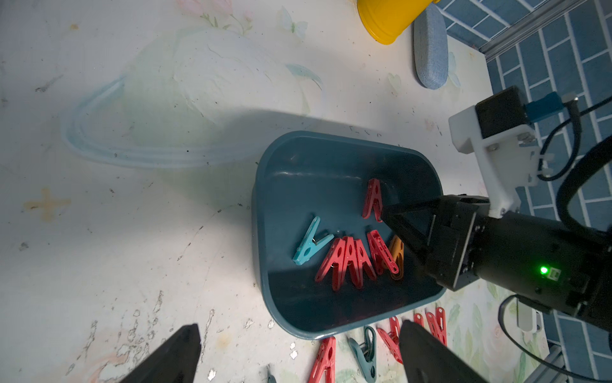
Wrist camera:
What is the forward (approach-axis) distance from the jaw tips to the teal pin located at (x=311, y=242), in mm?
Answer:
The teal pin located at (x=311, y=242) is 132 mm ahead.
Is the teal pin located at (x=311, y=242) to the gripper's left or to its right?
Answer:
Should be right.
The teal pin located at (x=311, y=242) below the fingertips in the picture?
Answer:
No.
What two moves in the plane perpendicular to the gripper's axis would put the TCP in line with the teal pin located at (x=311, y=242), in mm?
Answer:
Aligning the claw with the teal pin located at (x=311, y=242) in the tool frame takes 12 mm to the right and 56 mm down.
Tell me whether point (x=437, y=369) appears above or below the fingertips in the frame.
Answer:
Point (x=437, y=369) appears below the fingertips in the frame.
